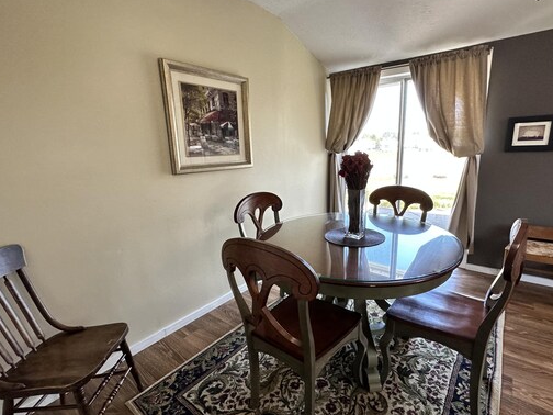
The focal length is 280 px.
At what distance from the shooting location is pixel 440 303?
5.01ft

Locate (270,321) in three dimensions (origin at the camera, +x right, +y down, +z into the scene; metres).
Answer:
(-0.02, 0.47, 1.16)

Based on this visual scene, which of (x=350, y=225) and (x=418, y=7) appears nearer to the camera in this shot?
(x=350, y=225)

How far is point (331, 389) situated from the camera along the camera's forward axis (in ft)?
5.13

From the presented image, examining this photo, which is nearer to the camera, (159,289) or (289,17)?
(159,289)

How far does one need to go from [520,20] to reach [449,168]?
1.37 metres

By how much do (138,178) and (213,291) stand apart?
115 centimetres

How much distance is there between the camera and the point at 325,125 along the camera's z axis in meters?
3.67

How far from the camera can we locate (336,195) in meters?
3.79

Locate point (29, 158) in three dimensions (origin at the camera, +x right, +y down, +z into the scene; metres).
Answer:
(-1.21, -0.24, 1.50)

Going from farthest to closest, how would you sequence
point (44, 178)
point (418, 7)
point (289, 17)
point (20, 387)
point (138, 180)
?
point (289, 17)
point (418, 7)
point (138, 180)
point (44, 178)
point (20, 387)

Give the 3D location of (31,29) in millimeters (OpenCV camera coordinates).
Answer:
(-1151, -841, 1463)

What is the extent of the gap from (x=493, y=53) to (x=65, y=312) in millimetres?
3938

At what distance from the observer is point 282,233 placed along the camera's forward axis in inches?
75.7

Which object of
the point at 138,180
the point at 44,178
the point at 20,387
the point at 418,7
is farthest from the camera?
the point at 418,7

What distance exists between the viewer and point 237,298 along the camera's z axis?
1.33 m

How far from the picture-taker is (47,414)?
1.57 meters

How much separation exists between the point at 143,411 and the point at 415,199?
2364mm

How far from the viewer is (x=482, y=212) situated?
2.79 metres

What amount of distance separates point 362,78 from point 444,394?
10.4 ft

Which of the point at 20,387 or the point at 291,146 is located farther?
the point at 291,146

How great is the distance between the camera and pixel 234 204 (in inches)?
101

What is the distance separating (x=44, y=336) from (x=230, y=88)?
2015 mm
